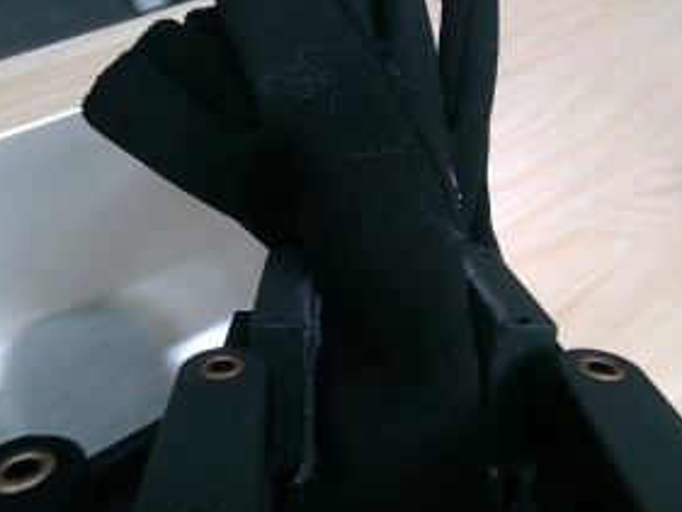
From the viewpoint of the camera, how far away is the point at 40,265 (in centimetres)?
26.0

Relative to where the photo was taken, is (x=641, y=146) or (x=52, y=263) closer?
(x=52, y=263)

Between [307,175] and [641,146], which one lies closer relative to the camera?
[307,175]

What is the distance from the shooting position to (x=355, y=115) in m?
0.095

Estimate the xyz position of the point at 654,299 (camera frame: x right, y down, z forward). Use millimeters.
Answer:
(217, 30, 367)

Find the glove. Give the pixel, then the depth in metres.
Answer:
(365, 188), 0.092 metres

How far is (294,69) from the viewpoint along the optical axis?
3.74 inches

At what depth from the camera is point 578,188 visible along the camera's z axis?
1.325 ft

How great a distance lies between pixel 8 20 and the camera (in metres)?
1.266

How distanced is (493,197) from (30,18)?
4.472ft

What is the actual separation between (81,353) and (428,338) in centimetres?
27.3

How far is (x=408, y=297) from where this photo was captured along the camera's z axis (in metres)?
0.086

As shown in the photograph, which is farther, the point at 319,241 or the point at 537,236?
the point at 537,236

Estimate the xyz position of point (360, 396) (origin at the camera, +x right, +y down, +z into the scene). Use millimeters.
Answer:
(3, 23, 85)

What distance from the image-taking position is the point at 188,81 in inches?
4.17

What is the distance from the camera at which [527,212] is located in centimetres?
38.7

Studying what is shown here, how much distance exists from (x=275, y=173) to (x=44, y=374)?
255 millimetres

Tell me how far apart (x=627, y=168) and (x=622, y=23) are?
0.182m
